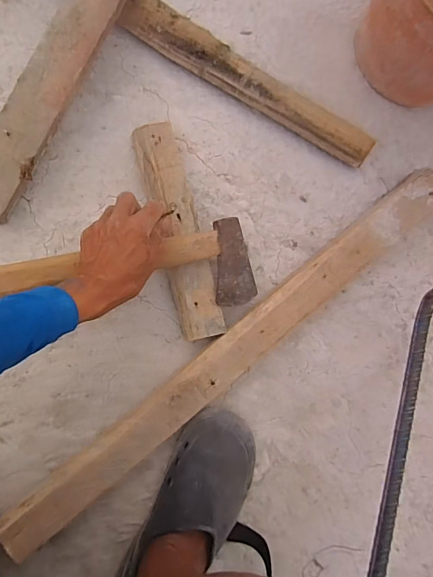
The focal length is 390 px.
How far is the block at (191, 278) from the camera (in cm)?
54.8
